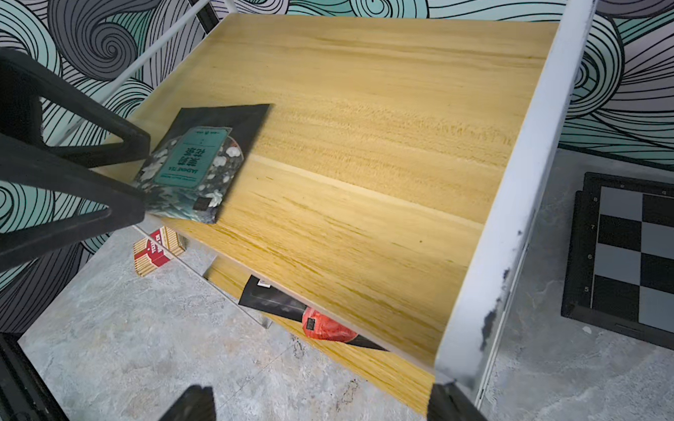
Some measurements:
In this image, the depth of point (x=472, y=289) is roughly 0.110m.
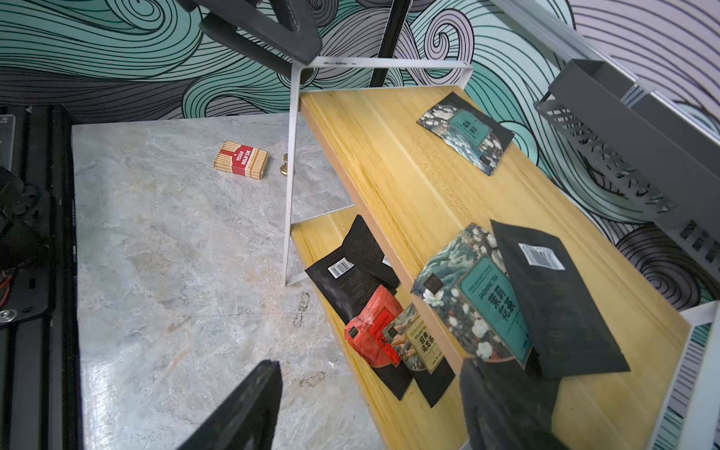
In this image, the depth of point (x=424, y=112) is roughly 0.245m.
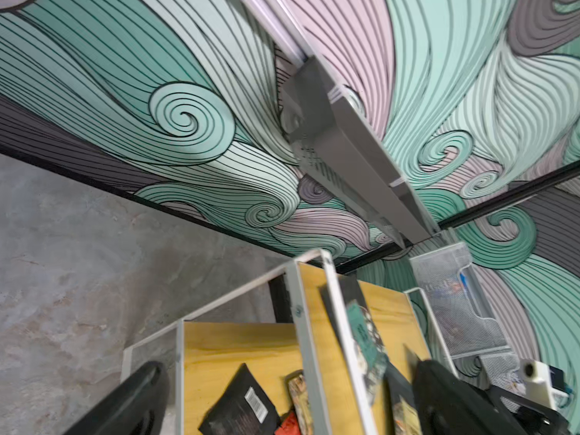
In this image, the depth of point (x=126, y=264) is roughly 0.426m.
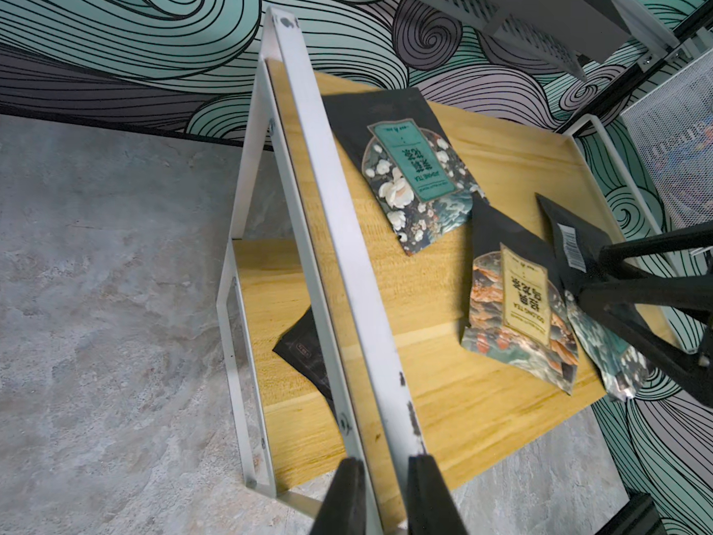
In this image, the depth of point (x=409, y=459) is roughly 0.095m.
